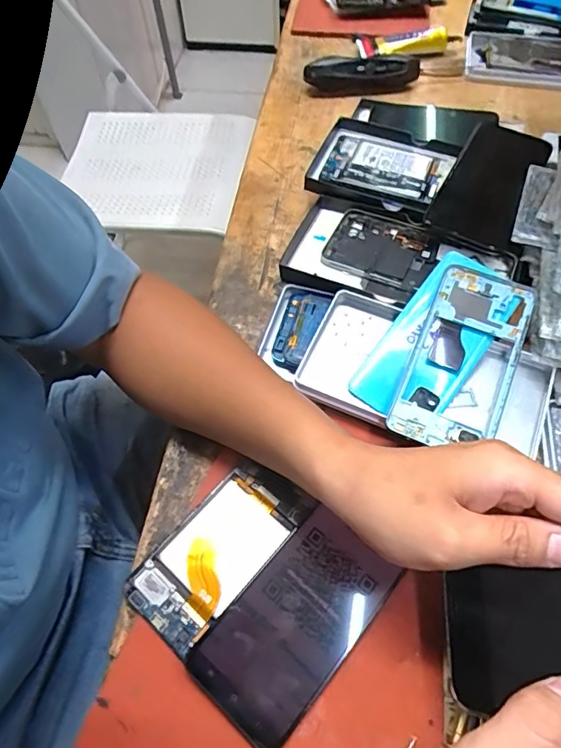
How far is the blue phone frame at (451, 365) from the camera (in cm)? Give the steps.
Endpoints: (494, 273), (428, 446)
Actual span ≈ 14.1 cm
Span in the image = √((494 - 428)² + (446 - 273)²) = 185 px
Focal length ≈ 490 px
Depth = focal length × actual span / span in the image = 490 × 14.1 / 185 = 37.3 cm
